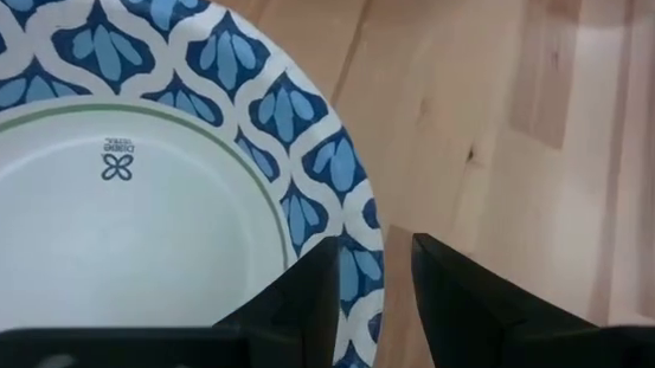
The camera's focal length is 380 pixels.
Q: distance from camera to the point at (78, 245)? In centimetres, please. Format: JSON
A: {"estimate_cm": 13.6}
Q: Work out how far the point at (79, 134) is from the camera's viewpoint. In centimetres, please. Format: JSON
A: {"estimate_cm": 13.9}
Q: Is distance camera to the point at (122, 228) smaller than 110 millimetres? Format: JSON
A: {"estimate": false}
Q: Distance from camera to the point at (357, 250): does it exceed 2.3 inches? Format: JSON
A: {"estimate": true}
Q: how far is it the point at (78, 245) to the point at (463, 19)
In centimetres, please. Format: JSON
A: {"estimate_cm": 21.3}
